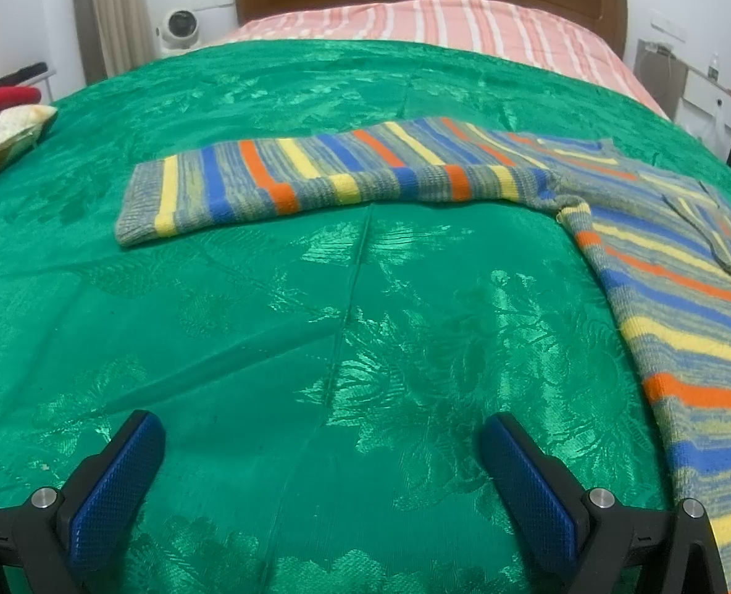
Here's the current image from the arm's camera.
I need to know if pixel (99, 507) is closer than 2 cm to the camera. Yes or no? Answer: no
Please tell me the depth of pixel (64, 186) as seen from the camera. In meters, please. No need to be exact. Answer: Looks like 0.20 m.
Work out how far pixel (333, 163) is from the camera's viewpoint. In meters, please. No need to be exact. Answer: I'd say 0.19 m.
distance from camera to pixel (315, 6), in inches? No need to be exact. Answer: Its depth is about 53 in.
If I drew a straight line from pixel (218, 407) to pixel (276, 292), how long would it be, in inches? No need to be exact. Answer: Estimated: 2 in.
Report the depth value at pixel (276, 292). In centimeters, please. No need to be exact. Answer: Somewhere near 13 cm.
